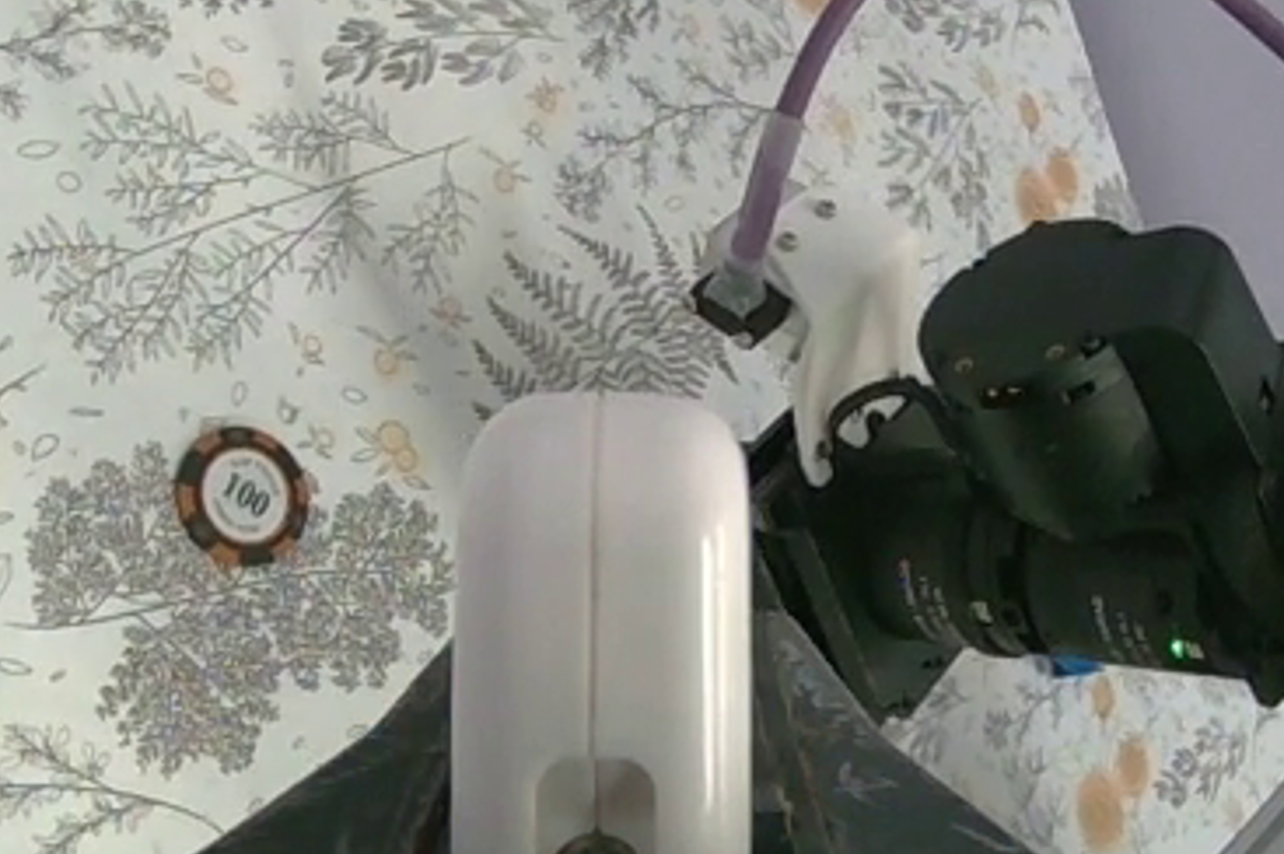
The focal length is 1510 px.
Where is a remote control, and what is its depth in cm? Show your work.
Location: (596, 754)
Edges: (449, 834), (750, 834)
Size in the image = 750 − 449 = 301 px
Actual size ≈ 1.6 cm
Depth = focal length × actual size / size in the image = 1510 × 1.6 / 301 = 8.0 cm
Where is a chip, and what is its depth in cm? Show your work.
Location: (243, 498)
Edges: (241, 425), (241, 565)
Size in the image = 565 − 425 = 140 px
Actual size ≈ 4.0 cm
Depth = focal length × actual size / size in the image = 1510 × 4.0 / 140 = 43.1 cm
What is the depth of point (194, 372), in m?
0.421
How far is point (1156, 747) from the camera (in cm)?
74.8
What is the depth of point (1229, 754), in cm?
79.9
